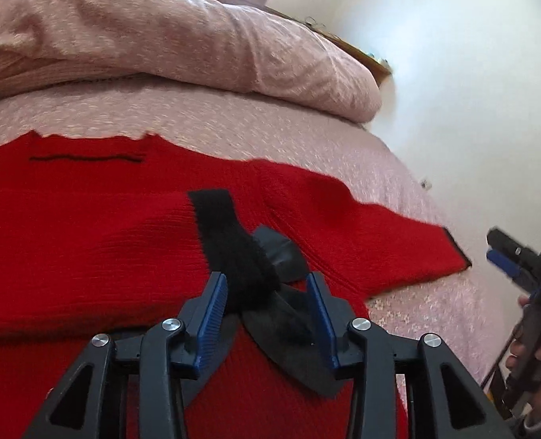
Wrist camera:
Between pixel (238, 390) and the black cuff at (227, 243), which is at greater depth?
black cuff at (227, 243)

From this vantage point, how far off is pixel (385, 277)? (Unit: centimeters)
22.6

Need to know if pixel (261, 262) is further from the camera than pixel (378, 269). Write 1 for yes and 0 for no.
0

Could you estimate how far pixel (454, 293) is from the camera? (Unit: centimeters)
29.5

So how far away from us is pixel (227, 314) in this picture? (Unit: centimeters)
14.1

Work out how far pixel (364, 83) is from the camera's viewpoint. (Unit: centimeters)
61.6

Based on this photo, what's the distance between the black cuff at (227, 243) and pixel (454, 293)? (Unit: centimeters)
36.1

